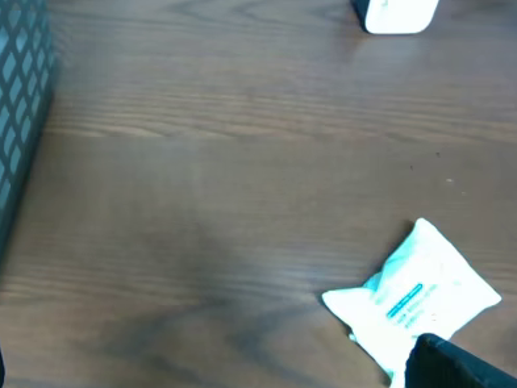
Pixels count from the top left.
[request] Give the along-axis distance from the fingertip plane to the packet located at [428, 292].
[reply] Approximately 0.195 meters.
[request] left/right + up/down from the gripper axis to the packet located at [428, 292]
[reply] Move the gripper 0.175 meters right and 0.132 meters down.
